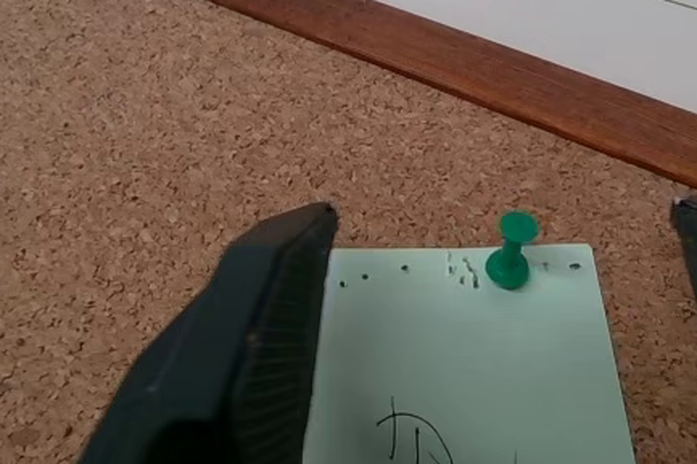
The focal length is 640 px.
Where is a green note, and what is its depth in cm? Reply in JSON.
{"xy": [477, 421], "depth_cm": 10.0}
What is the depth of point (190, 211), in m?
0.123
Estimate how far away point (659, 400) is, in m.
0.103
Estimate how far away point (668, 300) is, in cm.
11.3
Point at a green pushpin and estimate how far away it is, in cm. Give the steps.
Pixel: (509, 250)
Edges: (501, 288), (526, 211)
Size in the image = sqrt((526 - 501)**2 + (288 - 211)**2) = 81 px
Real size ~ 1.4 cm
Depth = focal length * real size / size in the image = 640 * 1.4 / 81 = 11.1 cm
